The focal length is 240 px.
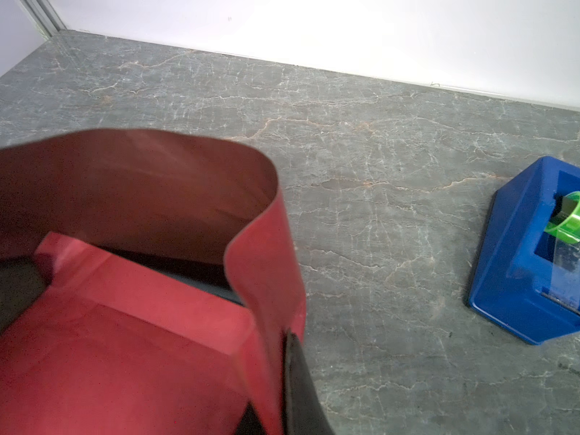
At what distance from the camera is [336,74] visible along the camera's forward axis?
0.409m

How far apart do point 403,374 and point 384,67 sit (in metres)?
0.409

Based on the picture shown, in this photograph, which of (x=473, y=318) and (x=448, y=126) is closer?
(x=473, y=318)

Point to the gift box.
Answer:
(200,277)

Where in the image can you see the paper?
(99, 357)

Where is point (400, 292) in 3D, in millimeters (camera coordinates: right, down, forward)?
(111, 70, 252)

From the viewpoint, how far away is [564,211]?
8.55 inches

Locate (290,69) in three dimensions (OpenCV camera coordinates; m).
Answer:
(0.001, -0.241, 0.416)

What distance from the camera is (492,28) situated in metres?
0.340

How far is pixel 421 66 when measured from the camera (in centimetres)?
39.2

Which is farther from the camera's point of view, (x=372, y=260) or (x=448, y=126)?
(x=448, y=126)

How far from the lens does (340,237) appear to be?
0.908 ft

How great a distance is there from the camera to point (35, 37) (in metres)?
0.452

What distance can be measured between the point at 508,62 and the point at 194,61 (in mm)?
502

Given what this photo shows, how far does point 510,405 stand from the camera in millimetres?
213

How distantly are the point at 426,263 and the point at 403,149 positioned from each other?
151 mm

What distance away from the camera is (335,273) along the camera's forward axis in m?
0.259

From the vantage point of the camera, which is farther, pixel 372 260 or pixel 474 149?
pixel 474 149

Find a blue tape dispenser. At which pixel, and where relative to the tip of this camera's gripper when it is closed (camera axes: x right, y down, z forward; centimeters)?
[540, 249], offset (22.1, -2.2, 12.4)

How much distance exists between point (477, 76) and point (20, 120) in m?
0.711
